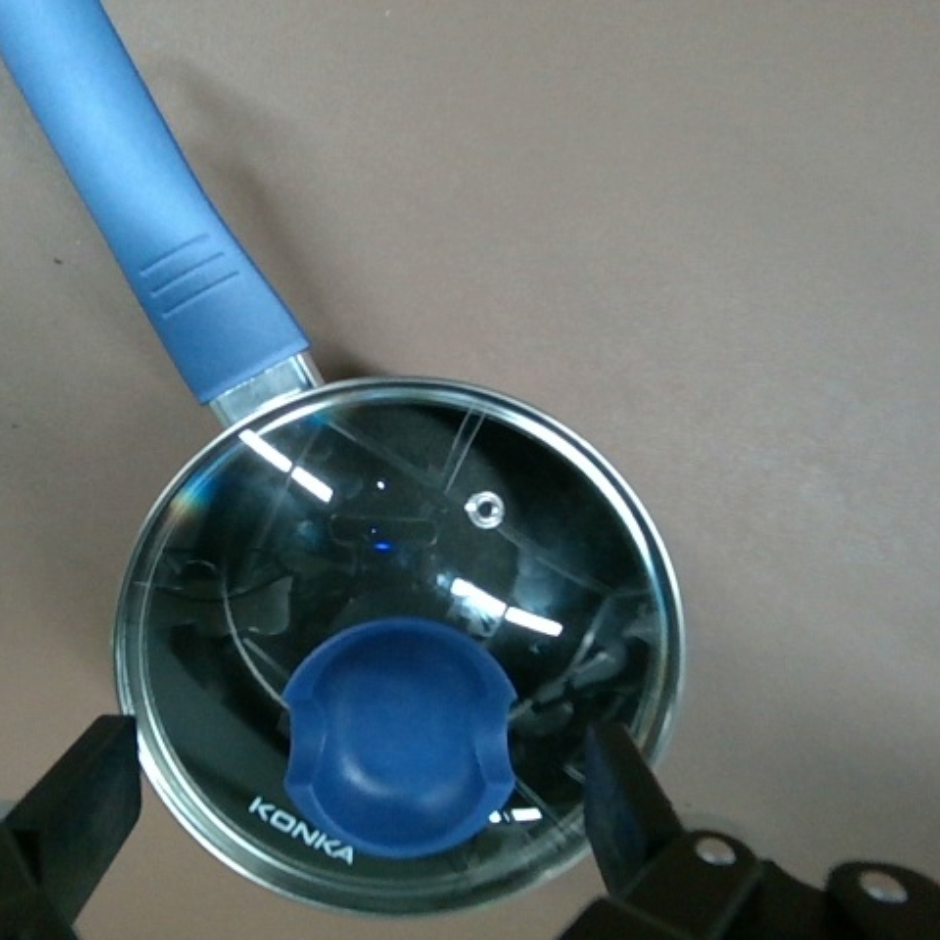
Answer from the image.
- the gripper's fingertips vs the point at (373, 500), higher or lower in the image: lower
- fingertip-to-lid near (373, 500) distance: 8.1 centimetres
